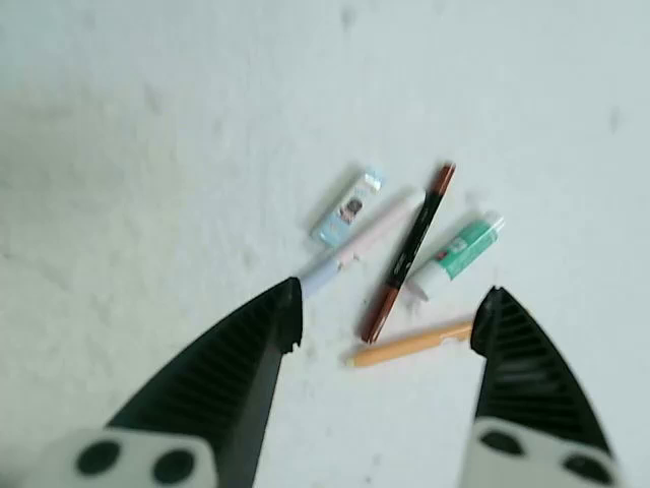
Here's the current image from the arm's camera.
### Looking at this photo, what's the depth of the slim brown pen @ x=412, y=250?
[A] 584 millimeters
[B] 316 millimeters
[B] 316 millimeters

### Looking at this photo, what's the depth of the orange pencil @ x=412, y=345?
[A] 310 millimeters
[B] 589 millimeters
[A] 310 millimeters

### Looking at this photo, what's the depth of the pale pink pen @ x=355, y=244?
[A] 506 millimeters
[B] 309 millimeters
[B] 309 millimeters

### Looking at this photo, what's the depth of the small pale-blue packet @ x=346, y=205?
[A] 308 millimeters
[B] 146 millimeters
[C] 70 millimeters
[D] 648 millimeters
[A] 308 millimeters

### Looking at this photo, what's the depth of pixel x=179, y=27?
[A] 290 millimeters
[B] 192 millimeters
[A] 290 millimeters

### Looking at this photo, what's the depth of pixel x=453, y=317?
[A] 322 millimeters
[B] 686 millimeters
[A] 322 millimeters

